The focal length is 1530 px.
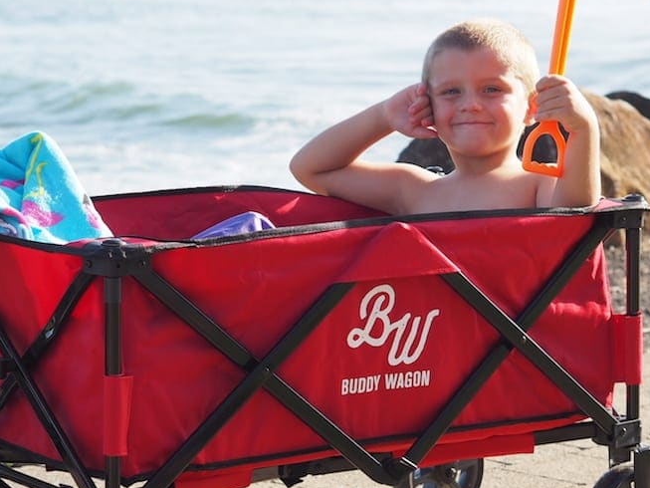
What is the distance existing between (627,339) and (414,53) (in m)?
18.5

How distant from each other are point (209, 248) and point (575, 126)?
87cm

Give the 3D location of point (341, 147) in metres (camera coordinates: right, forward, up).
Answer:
(0.04, 3.50, 0.22)

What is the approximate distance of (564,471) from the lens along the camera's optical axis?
417cm

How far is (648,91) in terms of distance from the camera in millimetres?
18703

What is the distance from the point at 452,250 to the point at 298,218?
2.10ft

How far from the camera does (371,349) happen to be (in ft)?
9.64

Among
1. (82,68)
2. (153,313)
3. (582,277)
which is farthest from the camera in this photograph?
(82,68)

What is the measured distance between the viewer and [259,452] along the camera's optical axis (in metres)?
2.85

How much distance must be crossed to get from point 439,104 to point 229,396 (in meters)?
0.90

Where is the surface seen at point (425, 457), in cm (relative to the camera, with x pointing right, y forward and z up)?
(20, 310, -43)

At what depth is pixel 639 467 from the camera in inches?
131

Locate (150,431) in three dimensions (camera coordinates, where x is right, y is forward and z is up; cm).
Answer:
(-31, 270, -33)

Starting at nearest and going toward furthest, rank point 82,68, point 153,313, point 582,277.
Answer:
point 153,313, point 582,277, point 82,68

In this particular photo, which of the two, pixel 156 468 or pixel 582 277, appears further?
pixel 582 277

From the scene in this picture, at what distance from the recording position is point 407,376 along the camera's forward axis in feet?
9.83

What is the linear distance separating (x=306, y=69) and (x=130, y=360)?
17473 mm

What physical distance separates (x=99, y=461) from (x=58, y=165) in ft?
2.06

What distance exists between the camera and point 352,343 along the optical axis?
9.57 feet

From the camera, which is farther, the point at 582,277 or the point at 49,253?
the point at 582,277

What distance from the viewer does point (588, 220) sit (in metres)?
3.19

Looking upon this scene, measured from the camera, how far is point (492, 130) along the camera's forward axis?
3310mm

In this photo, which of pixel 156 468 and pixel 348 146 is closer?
pixel 156 468
